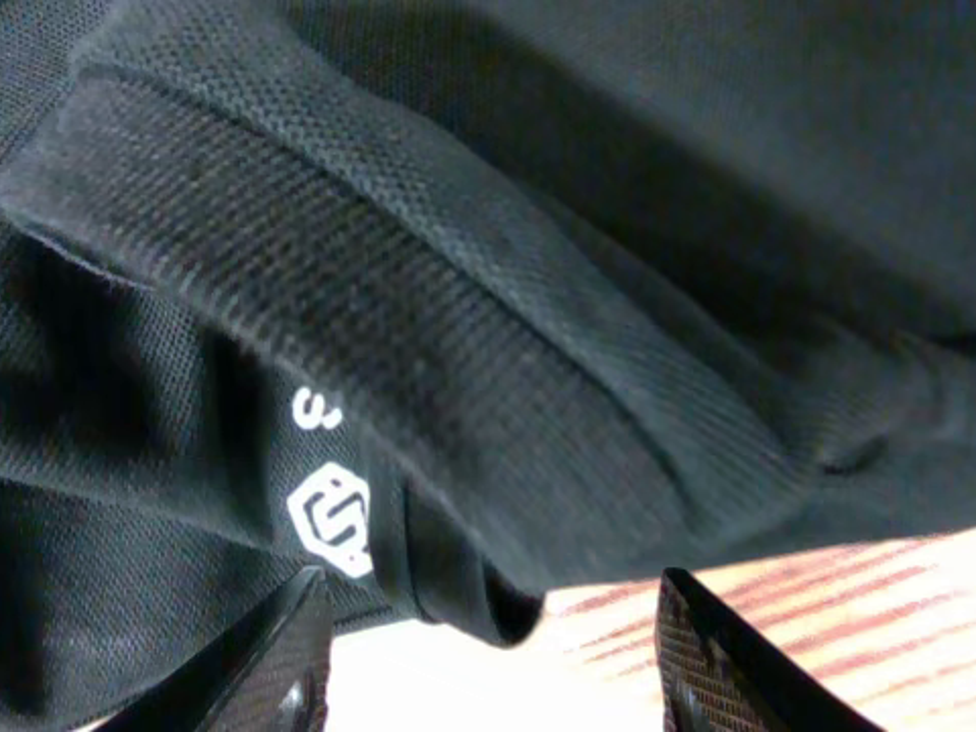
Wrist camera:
<question>Sighting down the gripper, is the logo at (x=328, y=505) within 12 millimetres of that line?</question>
<answer>No.</answer>
